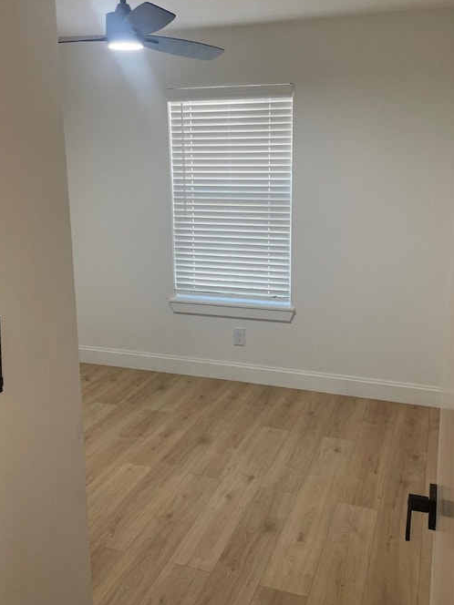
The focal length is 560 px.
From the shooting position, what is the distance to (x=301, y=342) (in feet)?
12.8

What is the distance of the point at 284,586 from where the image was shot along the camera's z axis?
7.21 feet

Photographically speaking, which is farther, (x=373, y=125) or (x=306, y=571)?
(x=373, y=125)

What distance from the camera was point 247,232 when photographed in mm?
3873

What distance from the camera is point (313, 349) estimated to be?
388 cm

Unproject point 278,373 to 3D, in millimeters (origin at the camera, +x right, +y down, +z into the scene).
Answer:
(366, 499, 4008)

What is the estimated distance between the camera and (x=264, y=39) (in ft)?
11.4

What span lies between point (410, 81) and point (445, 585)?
3145 millimetres

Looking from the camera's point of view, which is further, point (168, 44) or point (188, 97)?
point (188, 97)

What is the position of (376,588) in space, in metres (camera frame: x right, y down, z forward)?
(0.57, 1.08, 2.19)

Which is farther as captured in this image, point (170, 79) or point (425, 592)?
point (170, 79)

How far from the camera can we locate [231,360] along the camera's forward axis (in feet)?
13.5

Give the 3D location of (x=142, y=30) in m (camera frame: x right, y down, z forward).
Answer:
(-0.35, -1.13, 2.27)

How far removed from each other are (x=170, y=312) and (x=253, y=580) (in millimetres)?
2262

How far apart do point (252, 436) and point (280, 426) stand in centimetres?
21

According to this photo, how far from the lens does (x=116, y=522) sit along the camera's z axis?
2554 millimetres

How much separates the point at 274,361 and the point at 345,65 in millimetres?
2017

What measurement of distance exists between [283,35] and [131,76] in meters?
1.10

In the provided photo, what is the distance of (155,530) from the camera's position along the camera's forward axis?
2501 millimetres

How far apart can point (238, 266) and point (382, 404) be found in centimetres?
134

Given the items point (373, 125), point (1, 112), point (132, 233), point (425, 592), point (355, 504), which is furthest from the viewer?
point (132, 233)

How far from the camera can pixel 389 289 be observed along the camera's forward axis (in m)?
3.61

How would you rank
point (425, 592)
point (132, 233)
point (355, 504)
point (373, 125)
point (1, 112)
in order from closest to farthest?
1. point (1, 112)
2. point (425, 592)
3. point (355, 504)
4. point (373, 125)
5. point (132, 233)
